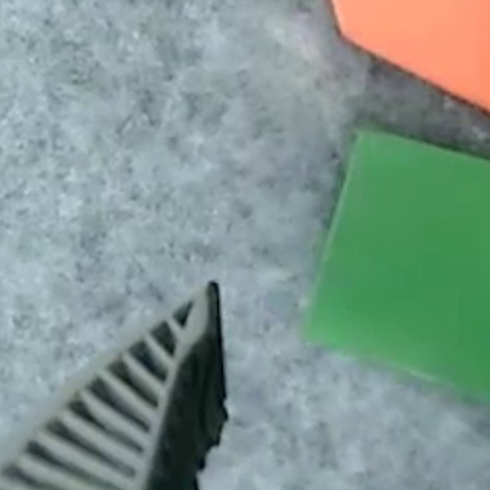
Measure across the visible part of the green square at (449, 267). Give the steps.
Physical span ≈ 3.5 cm
Opposite edges: (421, 377), (479, 157)
Apparent span = √((479 − 421)² + (377 − 157)²) = 228 px
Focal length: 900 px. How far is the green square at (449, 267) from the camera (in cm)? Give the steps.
Distance from the camera = focal length × physical span ÷ apparent span = 900 × 3.5 ÷ 228 = 13.8 cm
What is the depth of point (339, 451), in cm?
15.2
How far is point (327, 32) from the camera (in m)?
0.15
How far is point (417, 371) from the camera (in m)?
0.14
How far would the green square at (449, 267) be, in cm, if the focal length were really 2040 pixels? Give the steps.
Distance from the camera = focal length × physical span ÷ apparent span = 2040 × 3.5 ÷ 228 = 31.3 cm
